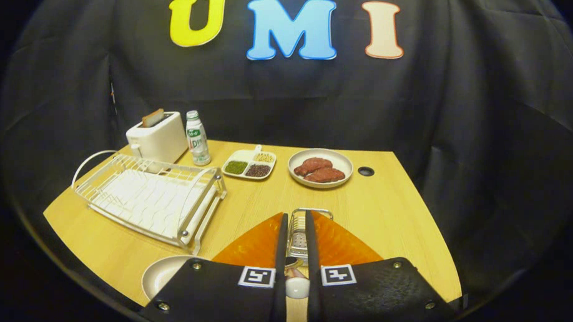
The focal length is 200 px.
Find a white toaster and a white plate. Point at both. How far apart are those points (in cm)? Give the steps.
White toaster: pixel (159, 142), depth ≈ 52.4 cm
White plate: pixel (334, 156), depth ≈ 67.8 cm
Difference across the image ≈ 55.1 cm
Depth difference = 67.8 − 52.4 = 15.4 cm
Distance = √(difference across the image² + depth difference²) = √(55.1² + 15.4²) = 57.2 cm
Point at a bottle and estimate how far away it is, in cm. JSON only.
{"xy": [195, 130], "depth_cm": 57.0}
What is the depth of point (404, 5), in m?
0.62
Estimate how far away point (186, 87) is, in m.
0.78
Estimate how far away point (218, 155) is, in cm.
69.9
